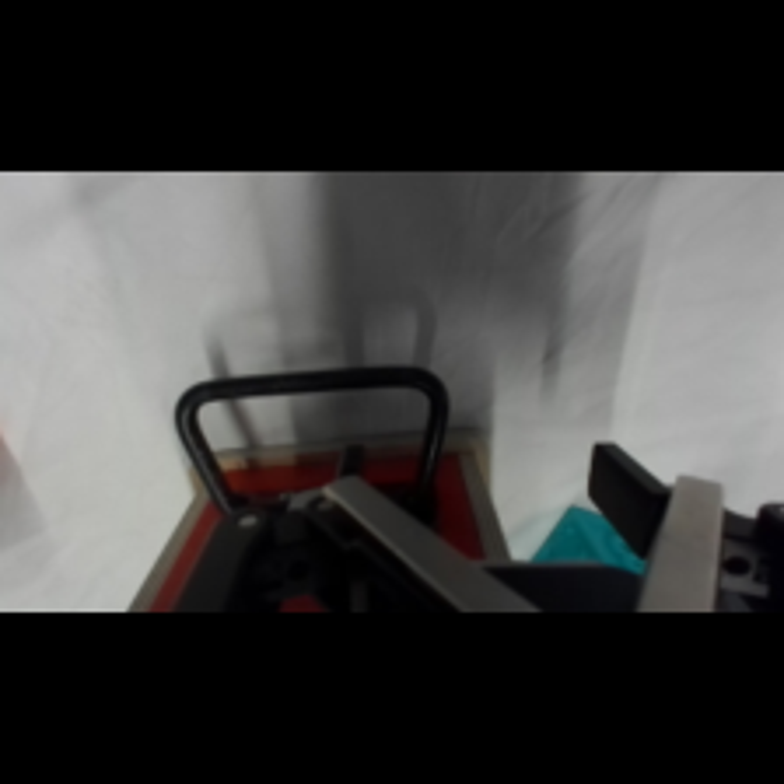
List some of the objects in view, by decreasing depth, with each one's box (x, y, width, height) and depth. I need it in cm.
- teal object: [532, 508, 112, 66]; 23.7 cm
- black metal handle: [175, 368, 273, 146]; 15.6 cm

